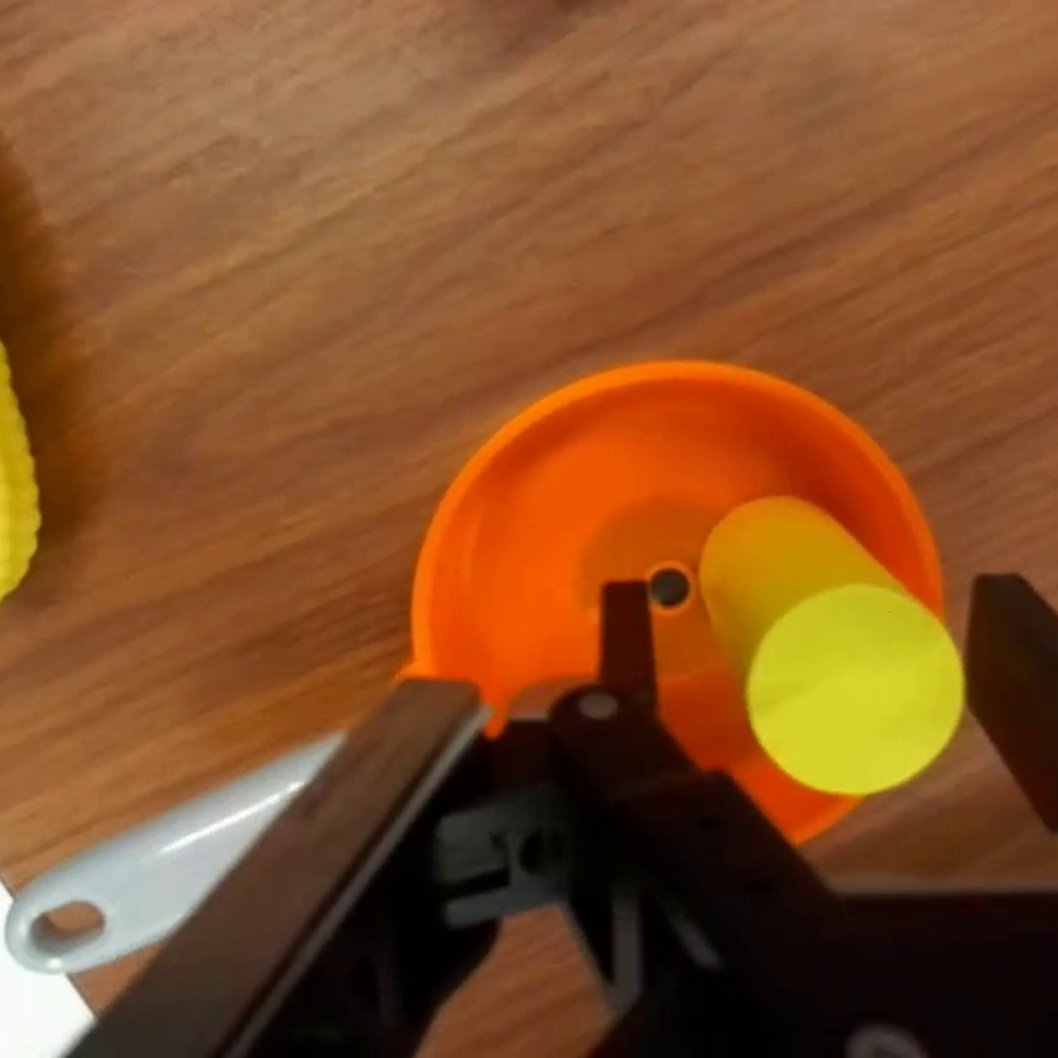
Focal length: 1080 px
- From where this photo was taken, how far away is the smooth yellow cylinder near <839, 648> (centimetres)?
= 14
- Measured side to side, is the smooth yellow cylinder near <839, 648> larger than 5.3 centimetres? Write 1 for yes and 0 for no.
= 0
